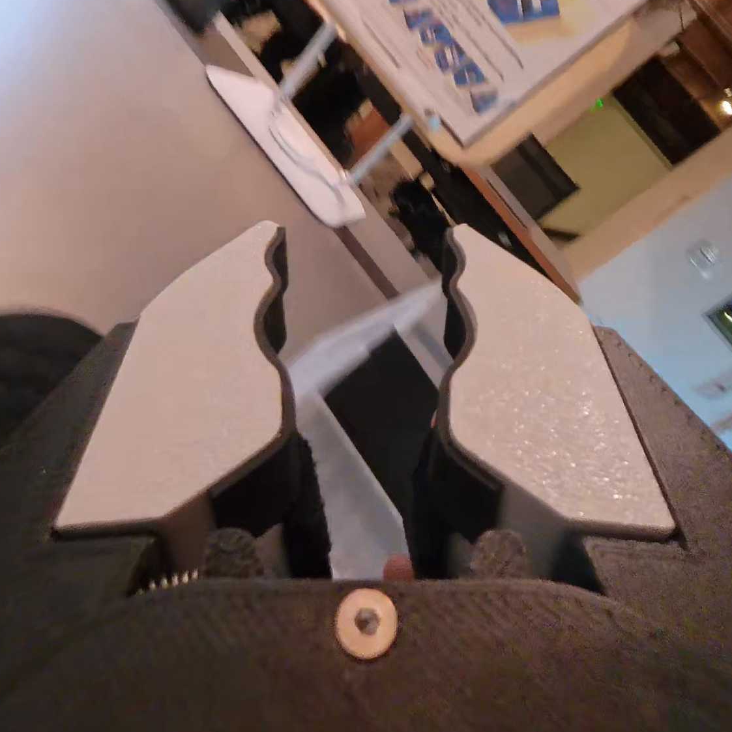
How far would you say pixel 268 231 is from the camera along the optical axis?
0.382ft

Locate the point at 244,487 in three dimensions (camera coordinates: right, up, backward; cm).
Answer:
(-1.6, -1.4, -7.3)

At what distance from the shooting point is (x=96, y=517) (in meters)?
0.067

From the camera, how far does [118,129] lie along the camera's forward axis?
0.360 meters

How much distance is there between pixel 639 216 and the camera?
4.798 meters

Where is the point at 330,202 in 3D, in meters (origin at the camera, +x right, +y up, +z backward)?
(-0.043, 0.202, -0.604)

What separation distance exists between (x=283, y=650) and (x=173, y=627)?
1.1cm

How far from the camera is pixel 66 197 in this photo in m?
0.289

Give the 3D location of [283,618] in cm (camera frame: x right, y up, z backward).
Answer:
(-0.8, -2.3, -5.6)

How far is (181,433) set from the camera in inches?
3.01

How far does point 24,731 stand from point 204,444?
32mm

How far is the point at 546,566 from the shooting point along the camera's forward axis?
0.237 ft

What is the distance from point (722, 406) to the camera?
178.79 inches

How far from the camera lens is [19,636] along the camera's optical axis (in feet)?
0.192
